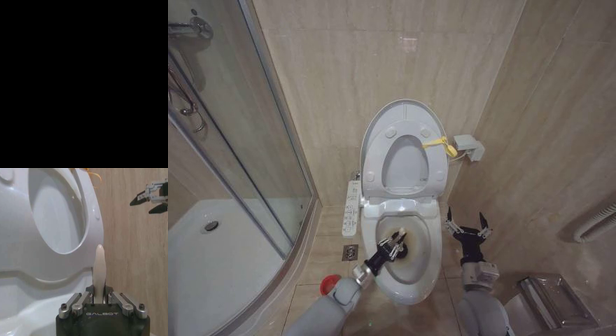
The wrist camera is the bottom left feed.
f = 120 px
| the point at (59, 266) depth (from camera) | 36.2cm |
| the point at (15, 243) depth (from camera) | 28.0cm |
| the point at (100, 178) depth (from camera) | 88.2cm |
| the raised seat at (22, 259) depth (from camera) | 29.7cm |
| the point at (79, 197) depth (from camera) | 48.2cm |
| the point at (24, 314) depth (from camera) | 30.5cm |
| the point at (122, 275) depth from viewpoint | 70.8cm |
| lens-to-point at (7, 315) distance | 29.2cm |
